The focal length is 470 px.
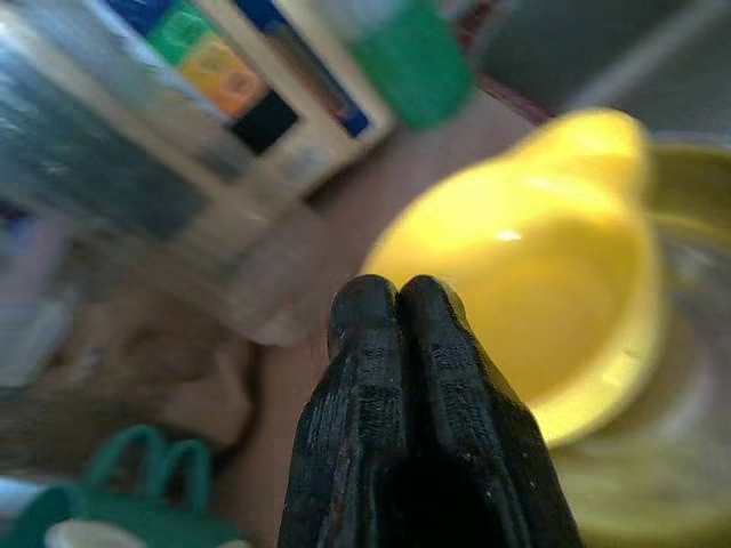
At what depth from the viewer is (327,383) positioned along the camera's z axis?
0.07m

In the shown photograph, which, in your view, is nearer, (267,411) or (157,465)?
(157,465)

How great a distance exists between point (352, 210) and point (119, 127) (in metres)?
0.16

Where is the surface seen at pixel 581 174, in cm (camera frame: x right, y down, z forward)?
(7.7, -3.7, 16.0)

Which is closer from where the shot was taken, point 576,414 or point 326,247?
point 576,414

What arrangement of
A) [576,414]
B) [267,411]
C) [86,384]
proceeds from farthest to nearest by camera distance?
[267,411] > [86,384] > [576,414]

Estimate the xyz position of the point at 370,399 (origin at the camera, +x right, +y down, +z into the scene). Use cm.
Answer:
(0.1, 1.6, 6.1)

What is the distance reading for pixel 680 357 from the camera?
154mm

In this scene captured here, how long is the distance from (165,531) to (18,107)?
0.18 meters

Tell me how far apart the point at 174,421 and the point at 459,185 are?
0.18 metres

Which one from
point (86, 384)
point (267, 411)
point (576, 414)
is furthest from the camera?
point (267, 411)

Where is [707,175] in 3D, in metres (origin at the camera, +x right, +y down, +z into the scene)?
(0.121, -0.036, 0.159)

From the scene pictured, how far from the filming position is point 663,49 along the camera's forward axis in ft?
1.36

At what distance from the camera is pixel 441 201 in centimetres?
19.2

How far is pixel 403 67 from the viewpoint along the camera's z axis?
11.50 inches

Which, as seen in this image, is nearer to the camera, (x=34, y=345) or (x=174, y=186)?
(x=34, y=345)

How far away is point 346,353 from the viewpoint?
0.07m

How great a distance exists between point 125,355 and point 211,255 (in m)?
0.07

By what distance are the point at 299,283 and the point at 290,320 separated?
24mm

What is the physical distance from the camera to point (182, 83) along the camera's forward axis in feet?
0.89

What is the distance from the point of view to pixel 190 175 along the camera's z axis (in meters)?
0.23

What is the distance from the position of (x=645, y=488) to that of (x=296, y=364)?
195mm

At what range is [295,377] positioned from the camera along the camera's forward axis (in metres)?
0.28
